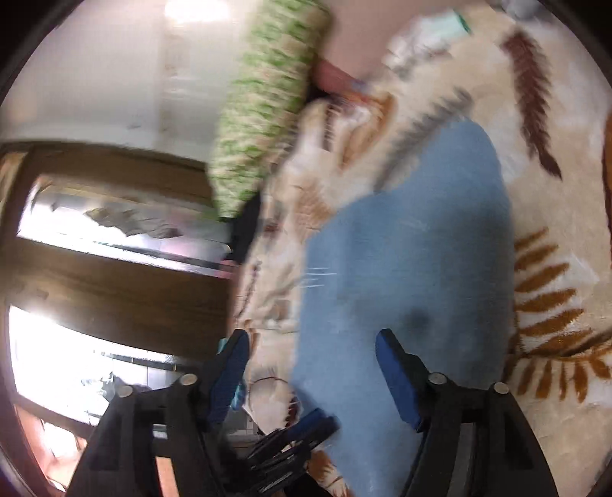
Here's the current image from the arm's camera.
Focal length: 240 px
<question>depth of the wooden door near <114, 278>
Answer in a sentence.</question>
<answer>The wooden door near <114, 278> lies at roughly 83.3 centimeters from the camera.</answer>
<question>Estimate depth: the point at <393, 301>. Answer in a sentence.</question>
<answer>The estimated depth of the point at <393, 301> from the camera is 19.2 centimeters.</answer>
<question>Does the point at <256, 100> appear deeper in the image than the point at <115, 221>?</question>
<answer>No</answer>
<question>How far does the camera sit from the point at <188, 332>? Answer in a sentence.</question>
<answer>The range from the camera to the point at <188, 332> is 101.2 centimeters.</answer>
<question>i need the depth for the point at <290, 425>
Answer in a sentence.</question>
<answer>Measured from the camera, the point at <290, 425> is 33.9 centimeters away.</answer>
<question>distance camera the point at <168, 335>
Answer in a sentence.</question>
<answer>The distance between the camera and the point at <168, 335> comes out to 96.1 centimeters.</answer>
